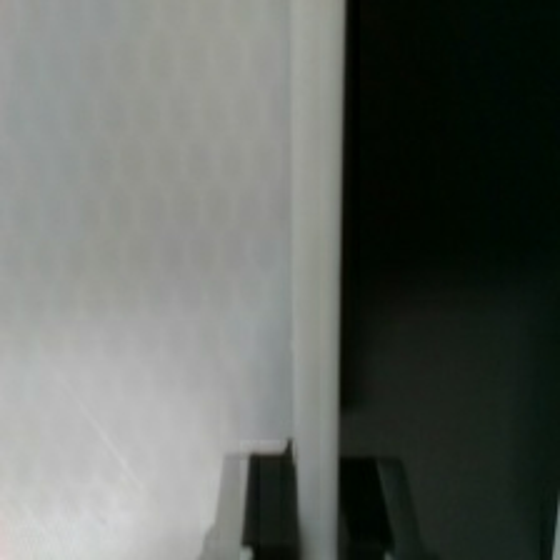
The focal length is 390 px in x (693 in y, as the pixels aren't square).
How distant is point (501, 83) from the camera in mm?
88

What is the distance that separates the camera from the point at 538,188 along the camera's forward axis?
92 mm

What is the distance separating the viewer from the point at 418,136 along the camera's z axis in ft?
0.295

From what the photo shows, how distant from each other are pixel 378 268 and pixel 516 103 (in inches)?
1.44

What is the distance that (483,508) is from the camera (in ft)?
0.343

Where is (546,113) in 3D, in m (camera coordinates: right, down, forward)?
(0.059, -0.021, 0.089)

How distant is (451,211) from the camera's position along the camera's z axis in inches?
3.65

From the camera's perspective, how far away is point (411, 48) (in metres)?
0.087

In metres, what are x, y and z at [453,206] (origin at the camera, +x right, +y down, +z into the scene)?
(0.040, -0.009, 0.092)

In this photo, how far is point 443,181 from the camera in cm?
9.2

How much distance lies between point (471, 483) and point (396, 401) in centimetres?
2.4

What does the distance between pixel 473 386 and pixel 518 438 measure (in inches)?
0.59

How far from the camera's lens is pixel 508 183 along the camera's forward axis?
3.61 inches

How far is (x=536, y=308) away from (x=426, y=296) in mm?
27

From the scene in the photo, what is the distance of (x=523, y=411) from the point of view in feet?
0.329

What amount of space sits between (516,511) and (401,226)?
0.180 feet

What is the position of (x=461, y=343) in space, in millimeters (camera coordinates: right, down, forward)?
(44, 9, 98)
